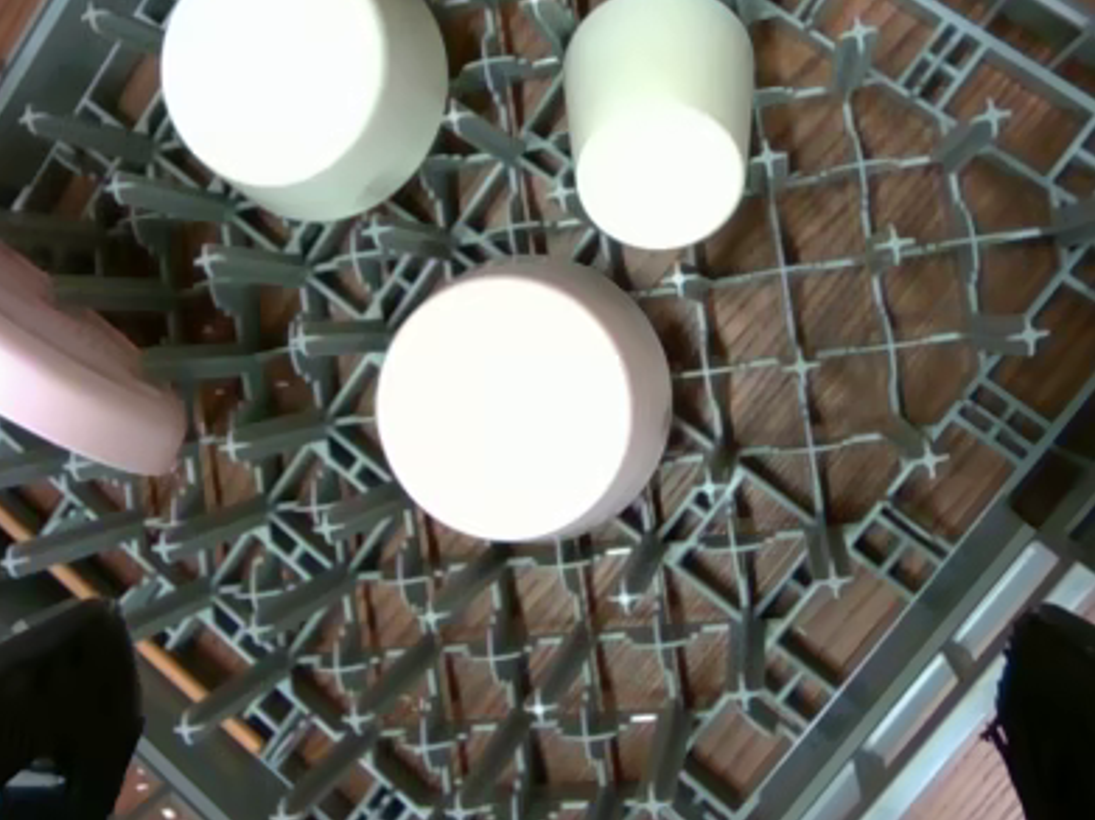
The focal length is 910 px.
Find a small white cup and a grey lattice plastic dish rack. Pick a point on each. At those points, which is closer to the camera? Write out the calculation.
Small white cup: at (303, 40), depth ≈ 35.4 cm
Grey lattice plastic dish rack: at (483, 681), depth ≈ 42.1 cm
Compare the depths: 35.4 < 42.1
Closer: small white cup
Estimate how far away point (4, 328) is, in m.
0.29
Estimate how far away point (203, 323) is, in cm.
45.5
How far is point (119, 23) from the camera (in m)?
0.38
